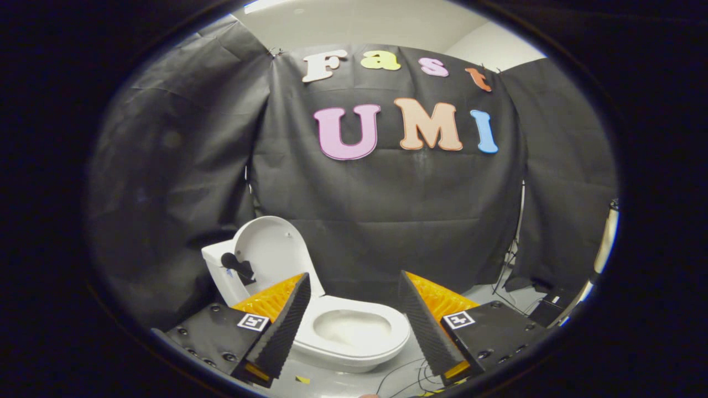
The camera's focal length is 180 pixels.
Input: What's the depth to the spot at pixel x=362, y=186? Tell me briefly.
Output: Along the camera's viewing axis, the spot at pixel x=362, y=186 is 0.785 m out.
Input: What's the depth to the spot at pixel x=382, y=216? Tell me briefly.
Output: Along the camera's viewing axis, the spot at pixel x=382, y=216 is 0.798 m out.
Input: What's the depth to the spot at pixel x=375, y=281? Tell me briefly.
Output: Along the camera's viewing axis, the spot at pixel x=375, y=281 is 0.845 m out.
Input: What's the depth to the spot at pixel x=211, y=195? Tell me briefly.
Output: Along the camera's viewing axis, the spot at pixel x=211, y=195 is 0.523 m out.
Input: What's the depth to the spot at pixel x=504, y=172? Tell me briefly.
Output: Along the camera's viewing axis, the spot at pixel x=504, y=172 is 0.750 m out.
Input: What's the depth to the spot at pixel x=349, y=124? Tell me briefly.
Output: Along the camera's viewing axis, the spot at pixel x=349, y=124 is 0.739 m out.
